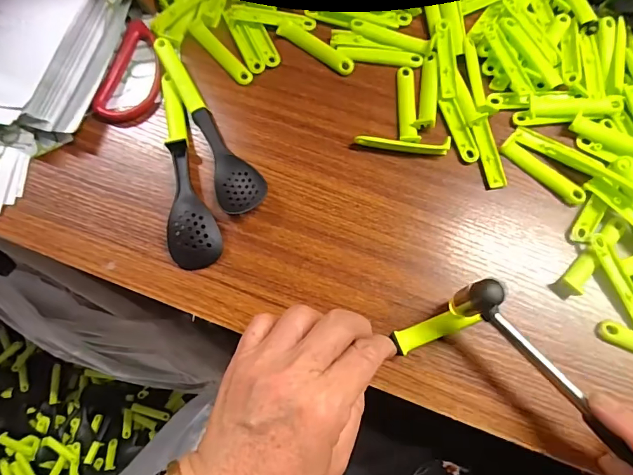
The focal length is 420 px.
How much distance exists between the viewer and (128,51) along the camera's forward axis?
0.39 meters

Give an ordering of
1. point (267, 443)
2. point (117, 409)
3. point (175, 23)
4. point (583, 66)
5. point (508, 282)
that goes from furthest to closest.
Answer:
point (117, 409) > point (175, 23) > point (583, 66) > point (508, 282) > point (267, 443)

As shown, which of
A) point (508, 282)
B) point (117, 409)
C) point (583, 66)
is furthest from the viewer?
point (117, 409)

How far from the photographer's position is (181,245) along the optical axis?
33.0 cm

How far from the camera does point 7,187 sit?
0.37 m

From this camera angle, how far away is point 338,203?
1.113 feet

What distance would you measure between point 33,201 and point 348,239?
10.42 inches

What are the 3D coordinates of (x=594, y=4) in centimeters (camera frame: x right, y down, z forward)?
(24.8, -20.7, 35.9)

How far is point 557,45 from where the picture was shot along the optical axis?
1.174 feet

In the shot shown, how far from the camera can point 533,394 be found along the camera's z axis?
0.947ft

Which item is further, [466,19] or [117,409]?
[117,409]

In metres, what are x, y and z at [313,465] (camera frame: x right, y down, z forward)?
(-0.001, 0.121, 0.226)

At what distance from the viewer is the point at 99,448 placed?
82.7cm

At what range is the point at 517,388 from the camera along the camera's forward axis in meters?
0.29

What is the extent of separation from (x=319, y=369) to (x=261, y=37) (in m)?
0.30

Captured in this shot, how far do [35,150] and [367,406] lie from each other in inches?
14.33

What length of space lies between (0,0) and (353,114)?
1.078ft

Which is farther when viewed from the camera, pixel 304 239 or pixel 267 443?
pixel 304 239

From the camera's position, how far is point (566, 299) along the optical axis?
314 millimetres

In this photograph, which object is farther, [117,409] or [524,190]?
[117,409]

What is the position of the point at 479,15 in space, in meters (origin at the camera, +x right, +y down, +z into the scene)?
(0.149, -0.202, 0.375)

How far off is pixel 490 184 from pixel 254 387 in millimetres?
234

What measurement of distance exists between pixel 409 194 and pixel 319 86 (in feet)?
0.41
